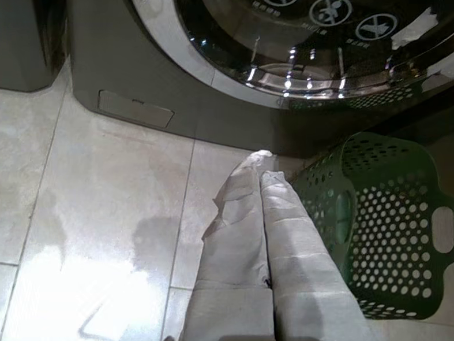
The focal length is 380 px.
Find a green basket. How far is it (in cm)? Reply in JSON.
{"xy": [368, 191], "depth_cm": 105.3}
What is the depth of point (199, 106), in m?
0.821
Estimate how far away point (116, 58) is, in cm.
68.3
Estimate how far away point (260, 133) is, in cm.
93.9
